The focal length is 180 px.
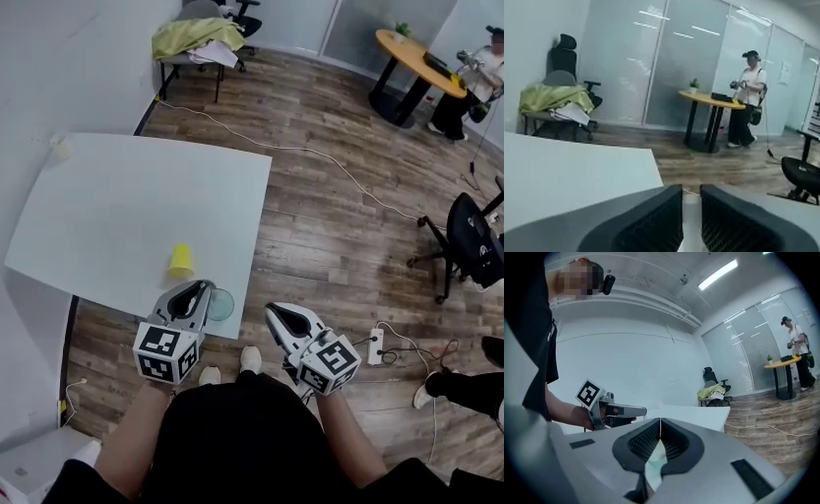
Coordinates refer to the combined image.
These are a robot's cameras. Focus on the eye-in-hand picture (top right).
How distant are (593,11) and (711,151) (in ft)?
7.940

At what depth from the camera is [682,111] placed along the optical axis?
2865 mm

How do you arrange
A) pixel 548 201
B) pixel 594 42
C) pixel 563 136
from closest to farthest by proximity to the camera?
pixel 548 201 < pixel 563 136 < pixel 594 42

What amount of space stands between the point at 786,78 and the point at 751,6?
5.324ft

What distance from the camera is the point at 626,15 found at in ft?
7.258

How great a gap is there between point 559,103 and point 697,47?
2011 mm

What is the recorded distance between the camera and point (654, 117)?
2.794m

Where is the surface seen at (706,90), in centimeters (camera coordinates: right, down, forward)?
(69.9, -56.1, 283.6)

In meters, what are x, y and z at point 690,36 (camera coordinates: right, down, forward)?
(0.396, -1.314, 2.485)

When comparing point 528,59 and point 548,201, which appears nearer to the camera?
point 548,201

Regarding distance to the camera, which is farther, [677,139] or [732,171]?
[677,139]

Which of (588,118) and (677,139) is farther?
(677,139)

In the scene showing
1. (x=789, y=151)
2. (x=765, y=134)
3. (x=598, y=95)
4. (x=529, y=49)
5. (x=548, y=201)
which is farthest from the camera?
(x=765, y=134)

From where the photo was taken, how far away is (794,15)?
272.0 cm

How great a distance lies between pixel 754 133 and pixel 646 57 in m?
2.478

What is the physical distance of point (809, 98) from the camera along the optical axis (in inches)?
139.77

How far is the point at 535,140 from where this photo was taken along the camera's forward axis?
1.709 ft

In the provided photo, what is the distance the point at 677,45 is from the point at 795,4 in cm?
274.5

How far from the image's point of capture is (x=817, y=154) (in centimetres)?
276.5

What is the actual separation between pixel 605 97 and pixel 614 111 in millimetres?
227

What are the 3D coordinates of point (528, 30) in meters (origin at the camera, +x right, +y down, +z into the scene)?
(-1.114, -0.725, 1.237)

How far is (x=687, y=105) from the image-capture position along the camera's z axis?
9.343ft

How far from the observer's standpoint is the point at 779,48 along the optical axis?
289.2cm
